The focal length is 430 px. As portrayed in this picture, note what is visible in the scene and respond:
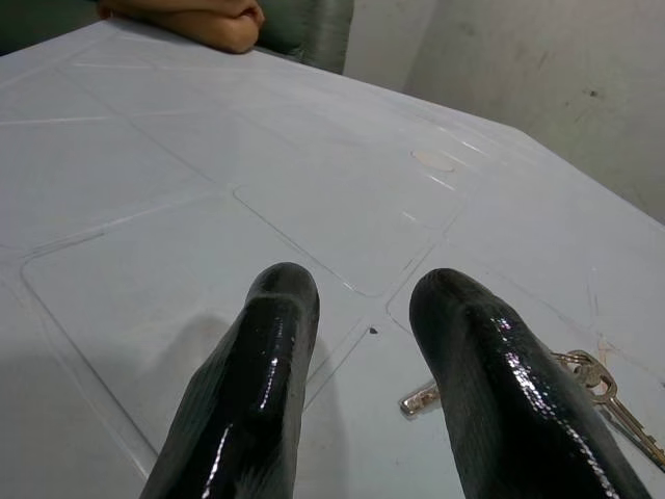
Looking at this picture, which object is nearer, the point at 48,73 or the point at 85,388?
the point at 85,388

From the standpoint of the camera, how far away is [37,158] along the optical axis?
0.207m

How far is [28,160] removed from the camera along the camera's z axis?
0.204 m

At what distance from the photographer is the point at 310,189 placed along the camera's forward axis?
28.3 cm

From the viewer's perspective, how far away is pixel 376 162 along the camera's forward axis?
1.255 ft

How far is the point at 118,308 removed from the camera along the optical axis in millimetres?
144

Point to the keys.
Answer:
[582,373]

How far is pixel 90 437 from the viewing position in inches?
4.18

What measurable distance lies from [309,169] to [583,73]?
95.9 centimetres

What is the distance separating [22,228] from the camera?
0.531 ft

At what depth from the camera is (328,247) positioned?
0.738 feet

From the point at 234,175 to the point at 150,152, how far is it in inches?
2.02

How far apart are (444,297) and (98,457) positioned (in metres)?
0.092

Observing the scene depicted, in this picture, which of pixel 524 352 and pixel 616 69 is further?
pixel 616 69

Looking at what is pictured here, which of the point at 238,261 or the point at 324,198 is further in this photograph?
the point at 324,198

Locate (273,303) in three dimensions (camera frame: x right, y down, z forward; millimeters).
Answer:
(-12, 10, 76)

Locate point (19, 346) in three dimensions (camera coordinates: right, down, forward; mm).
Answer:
(-91, 28, 119)
